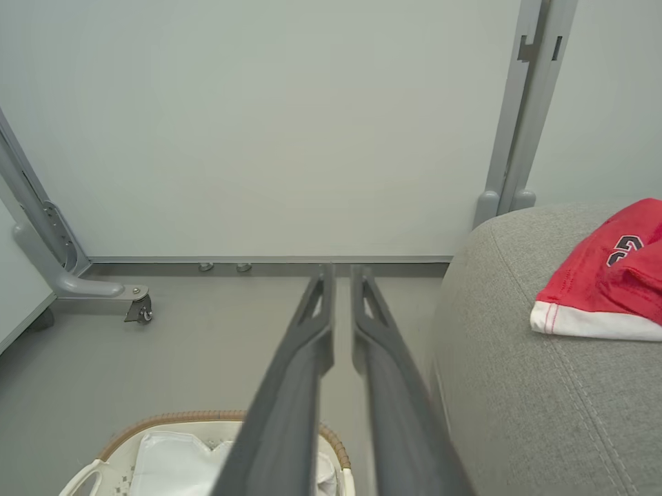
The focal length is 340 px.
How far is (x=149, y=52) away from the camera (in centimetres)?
61.3

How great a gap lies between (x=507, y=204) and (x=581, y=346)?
486 millimetres

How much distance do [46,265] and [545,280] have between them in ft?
2.968

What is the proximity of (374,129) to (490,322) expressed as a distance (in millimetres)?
448

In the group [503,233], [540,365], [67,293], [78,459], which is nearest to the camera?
[540,365]

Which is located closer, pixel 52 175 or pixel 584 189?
pixel 584 189

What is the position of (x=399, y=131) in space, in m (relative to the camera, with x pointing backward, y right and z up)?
(-0.646, 0.126, 0.214)

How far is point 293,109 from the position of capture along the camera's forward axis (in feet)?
2.123

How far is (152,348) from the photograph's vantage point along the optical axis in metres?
0.704

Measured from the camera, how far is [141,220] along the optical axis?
2.639ft

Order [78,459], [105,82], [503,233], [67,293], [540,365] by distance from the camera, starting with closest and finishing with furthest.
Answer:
[540,365] → [503,233] → [78,459] → [105,82] → [67,293]

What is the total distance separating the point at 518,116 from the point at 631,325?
494mm

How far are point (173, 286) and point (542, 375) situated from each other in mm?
870

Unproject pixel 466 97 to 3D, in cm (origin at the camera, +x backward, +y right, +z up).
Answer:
(-60.7, 23.3, 25.9)

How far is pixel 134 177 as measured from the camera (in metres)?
0.746

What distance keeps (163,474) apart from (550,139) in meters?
0.805

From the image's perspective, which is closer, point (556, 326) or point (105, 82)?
point (556, 326)

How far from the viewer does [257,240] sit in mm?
802

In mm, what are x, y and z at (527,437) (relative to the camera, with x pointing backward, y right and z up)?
(-227, 138, -133)

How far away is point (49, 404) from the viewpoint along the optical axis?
0.600 metres

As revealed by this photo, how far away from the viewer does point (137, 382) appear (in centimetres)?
62.9

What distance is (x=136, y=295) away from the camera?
743 mm

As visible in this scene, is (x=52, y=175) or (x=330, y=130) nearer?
(x=330, y=130)
